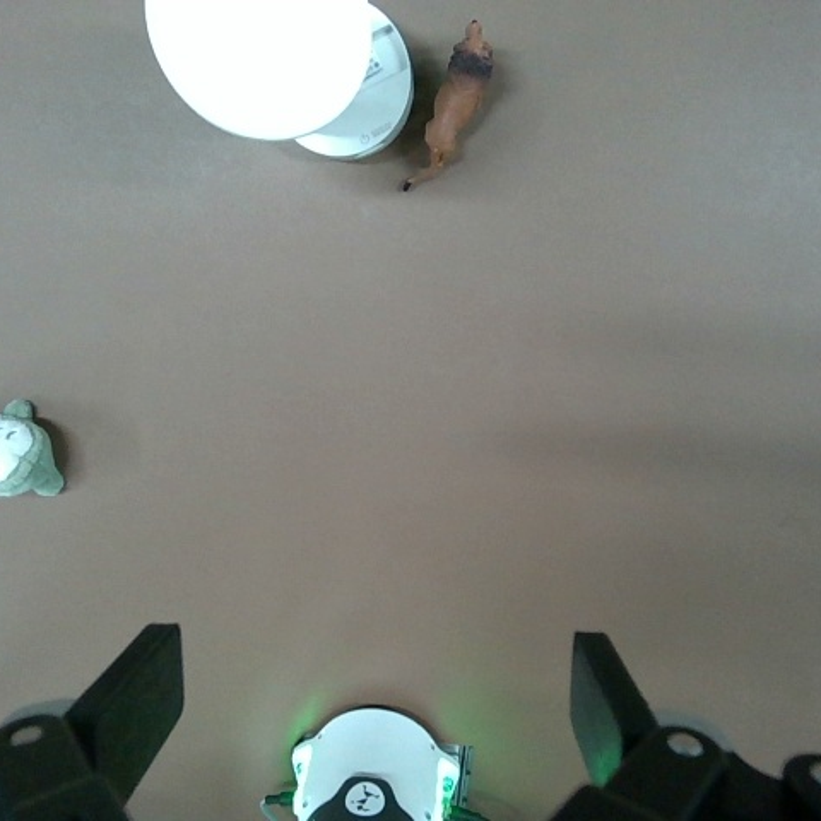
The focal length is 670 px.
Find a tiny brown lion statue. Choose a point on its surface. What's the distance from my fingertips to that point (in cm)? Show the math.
Where the fingertips would meet: at (377, 668), depth ≈ 16.4 cm
Tiny brown lion statue: at (457, 101), depth ≈ 50.8 cm
Forward = object depth - fingertip depth = 50.8 - 16.4 = 34.4 cm
Right of the fingertips ≈ 4.0 cm
Down from the fingertips ≈ -30.5 cm
Straight-line distance = sqrt(forward^2 + right^2 + down^2) = sqrt(34.4^2 + 4.0^2 + (-30.5)^2) = 46.1 cm
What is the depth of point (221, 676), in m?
0.739
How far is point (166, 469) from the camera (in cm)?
66.9
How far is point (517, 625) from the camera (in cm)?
70.0
